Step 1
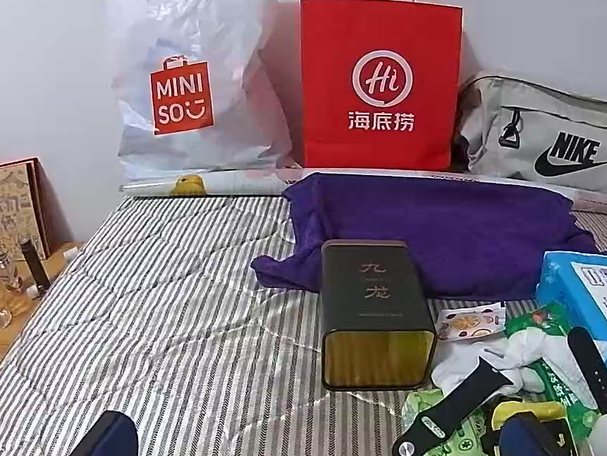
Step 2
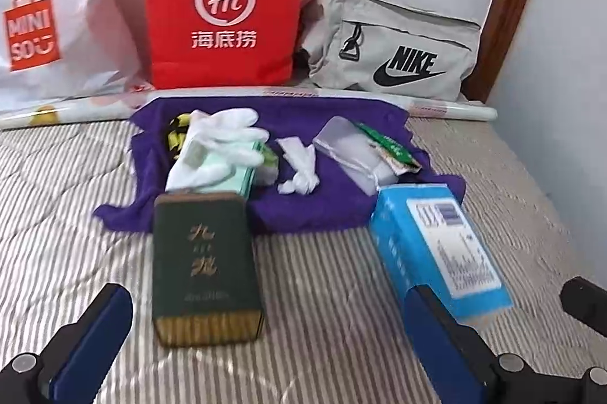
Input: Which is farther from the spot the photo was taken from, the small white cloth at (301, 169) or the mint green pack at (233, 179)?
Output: The small white cloth sits farther back.
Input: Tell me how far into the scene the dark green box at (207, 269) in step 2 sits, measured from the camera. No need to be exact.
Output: About 255 mm.
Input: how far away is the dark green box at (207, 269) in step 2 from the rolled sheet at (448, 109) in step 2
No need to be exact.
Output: The distance is about 527 mm.
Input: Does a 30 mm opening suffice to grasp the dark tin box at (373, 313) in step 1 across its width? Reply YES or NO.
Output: NO
